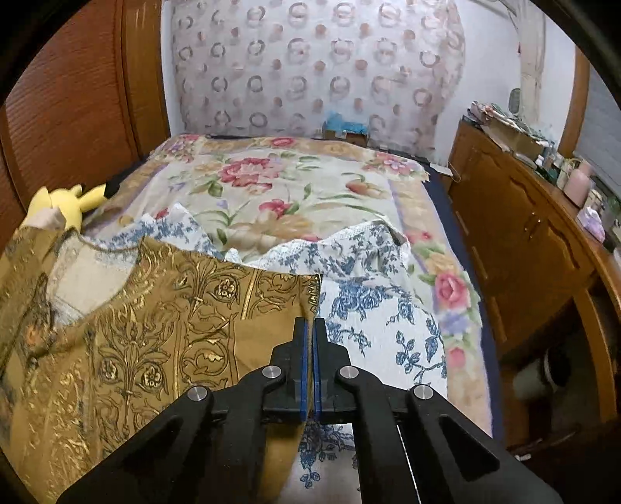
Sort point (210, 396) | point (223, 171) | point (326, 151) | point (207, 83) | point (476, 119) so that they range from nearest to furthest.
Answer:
point (210, 396) → point (223, 171) → point (326, 151) → point (476, 119) → point (207, 83)

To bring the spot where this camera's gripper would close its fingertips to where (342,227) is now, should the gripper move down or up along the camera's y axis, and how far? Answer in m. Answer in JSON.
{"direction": "up", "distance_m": 0.123}

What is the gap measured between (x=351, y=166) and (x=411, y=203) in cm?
29.5

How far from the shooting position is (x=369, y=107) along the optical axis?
1432mm

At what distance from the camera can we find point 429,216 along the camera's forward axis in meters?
0.65

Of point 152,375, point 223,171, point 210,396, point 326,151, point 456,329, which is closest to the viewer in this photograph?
point 210,396

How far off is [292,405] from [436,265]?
512 mm

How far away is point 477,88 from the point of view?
1.11m

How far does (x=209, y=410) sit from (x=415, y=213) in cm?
70.1

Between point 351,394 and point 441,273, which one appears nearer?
point 351,394

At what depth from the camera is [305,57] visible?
1234mm

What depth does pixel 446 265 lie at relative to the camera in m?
0.50

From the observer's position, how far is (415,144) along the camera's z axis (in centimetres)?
153.4

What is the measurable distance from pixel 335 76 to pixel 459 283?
1.62 metres

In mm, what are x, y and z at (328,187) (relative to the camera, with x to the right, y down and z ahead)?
(53, -235, 706)

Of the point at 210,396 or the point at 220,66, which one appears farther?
the point at 220,66

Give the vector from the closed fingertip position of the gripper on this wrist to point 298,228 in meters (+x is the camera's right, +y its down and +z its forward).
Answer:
(-0.027, -0.119, 0.401)

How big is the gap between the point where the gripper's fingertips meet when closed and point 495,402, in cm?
39.4

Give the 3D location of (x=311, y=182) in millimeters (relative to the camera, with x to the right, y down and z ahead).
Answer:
(2, -258, 722)

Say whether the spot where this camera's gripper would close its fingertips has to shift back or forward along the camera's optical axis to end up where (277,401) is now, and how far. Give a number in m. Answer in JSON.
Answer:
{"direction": "back", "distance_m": 0.057}

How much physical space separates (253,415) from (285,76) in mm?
1905

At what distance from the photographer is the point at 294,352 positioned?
100mm

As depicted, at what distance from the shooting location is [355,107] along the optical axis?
1.46 m

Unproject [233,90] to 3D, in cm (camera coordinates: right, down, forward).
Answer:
(-58.3, -133.1, 143.5)

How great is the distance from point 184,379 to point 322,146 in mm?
1072

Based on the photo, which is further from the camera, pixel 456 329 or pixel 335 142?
pixel 335 142

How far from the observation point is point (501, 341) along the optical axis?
2.938 feet
